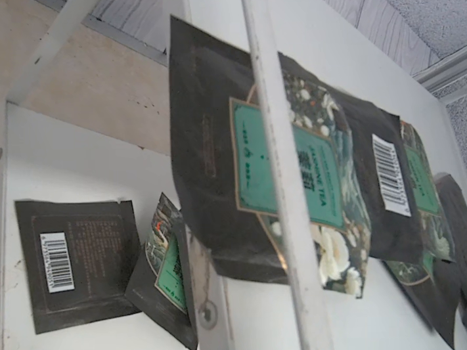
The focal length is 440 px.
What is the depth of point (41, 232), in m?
0.28
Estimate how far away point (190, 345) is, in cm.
33.0
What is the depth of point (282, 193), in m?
0.11
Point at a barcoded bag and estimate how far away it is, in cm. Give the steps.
Location: (81, 241)
Opposite edges: (73, 204), (92, 321)
Size in pixels = √((92 − 73)² + (321 − 204)²) = 119 px
Actual size ≈ 7.4 cm
Depth = focal length × actual size ÷ size in pixels = 440 × 7.4 ÷ 119 = 27.4 cm
